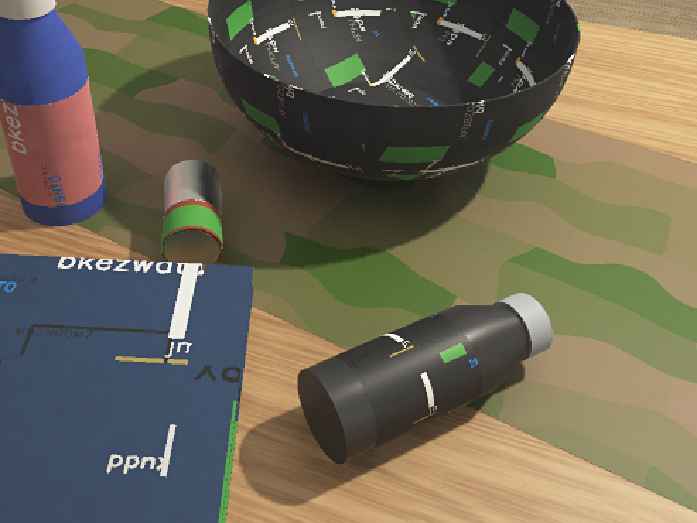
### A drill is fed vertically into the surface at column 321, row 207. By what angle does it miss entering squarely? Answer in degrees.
0

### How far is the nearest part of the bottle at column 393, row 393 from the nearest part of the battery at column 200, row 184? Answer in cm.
10

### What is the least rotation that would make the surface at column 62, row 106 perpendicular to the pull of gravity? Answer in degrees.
90

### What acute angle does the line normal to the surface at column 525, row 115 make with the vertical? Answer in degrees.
82

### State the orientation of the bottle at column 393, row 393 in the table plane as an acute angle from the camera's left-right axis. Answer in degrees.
31

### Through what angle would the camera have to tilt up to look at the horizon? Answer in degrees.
44

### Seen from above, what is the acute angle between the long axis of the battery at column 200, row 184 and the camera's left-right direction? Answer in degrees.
82

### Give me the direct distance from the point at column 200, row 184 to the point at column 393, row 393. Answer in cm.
17

